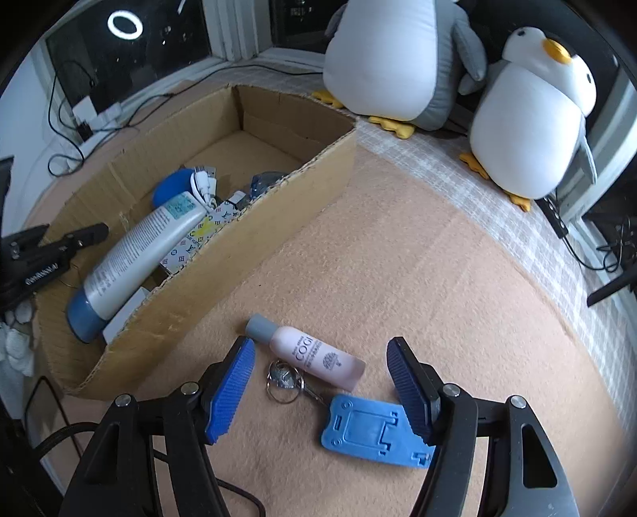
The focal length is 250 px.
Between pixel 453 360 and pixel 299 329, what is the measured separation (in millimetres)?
108

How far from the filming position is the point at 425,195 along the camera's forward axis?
201 mm

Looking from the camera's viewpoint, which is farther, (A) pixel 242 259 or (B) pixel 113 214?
(B) pixel 113 214

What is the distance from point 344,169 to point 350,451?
18.3cm

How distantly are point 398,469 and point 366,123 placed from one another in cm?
33.9

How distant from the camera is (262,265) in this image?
17.1 cm

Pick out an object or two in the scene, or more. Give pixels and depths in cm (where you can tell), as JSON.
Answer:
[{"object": "key ring", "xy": [284, 380]}, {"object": "checked cloth", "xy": [478, 190], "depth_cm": 21.3}, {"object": "blue folding stand", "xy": [370, 430], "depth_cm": 11.7}, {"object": "small pink bottle", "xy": [314, 354], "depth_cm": 12.8}, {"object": "box", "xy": [239, 259], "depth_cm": 13.6}]

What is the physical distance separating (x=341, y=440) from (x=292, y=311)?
0.09m

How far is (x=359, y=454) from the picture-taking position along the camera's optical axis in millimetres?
112

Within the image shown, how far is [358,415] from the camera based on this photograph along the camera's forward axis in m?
0.12

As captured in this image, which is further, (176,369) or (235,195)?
(235,195)

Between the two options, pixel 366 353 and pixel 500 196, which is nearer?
pixel 366 353

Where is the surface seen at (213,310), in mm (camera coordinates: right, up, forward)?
(-72, -23, 157)

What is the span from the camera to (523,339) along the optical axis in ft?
0.48

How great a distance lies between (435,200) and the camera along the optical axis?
0.652 ft

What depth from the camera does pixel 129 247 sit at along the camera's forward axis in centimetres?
13.6

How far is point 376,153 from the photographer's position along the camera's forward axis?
22.8 cm

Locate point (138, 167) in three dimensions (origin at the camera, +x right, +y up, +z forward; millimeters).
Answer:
(-176, 107, 173)
